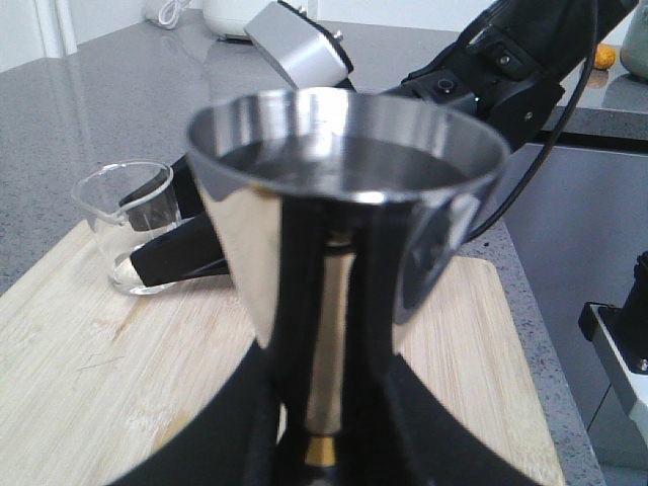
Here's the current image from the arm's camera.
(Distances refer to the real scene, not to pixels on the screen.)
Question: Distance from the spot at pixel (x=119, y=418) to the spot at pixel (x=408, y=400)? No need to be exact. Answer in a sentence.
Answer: The spot at pixel (x=408, y=400) and the spot at pixel (x=119, y=418) sit about 17 centimetres from each other.

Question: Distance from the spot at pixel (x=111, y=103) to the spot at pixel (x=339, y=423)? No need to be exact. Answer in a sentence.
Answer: The spot at pixel (x=339, y=423) and the spot at pixel (x=111, y=103) sit about 61 centimetres from each other.

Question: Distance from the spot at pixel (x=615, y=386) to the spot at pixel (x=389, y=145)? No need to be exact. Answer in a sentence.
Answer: The spot at pixel (x=389, y=145) and the spot at pixel (x=615, y=386) sit about 41 centimetres from each other.

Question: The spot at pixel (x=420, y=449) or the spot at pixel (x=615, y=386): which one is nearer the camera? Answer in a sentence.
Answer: Out of the spot at pixel (x=420, y=449) and the spot at pixel (x=615, y=386), closest to the camera is the spot at pixel (x=420, y=449).

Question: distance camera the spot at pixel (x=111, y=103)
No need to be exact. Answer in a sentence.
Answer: Measured from the camera, the spot at pixel (x=111, y=103) is 61 centimetres away.

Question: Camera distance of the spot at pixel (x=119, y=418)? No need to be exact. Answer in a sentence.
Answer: The camera's distance to the spot at pixel (x=119, y=418) comes out to 21 centimetres.

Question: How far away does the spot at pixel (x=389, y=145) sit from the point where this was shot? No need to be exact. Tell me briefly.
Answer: The depth of the spot at pixel (x=389, y=145) is 10 centimetres.

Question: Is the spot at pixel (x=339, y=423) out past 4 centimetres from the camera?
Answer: yes

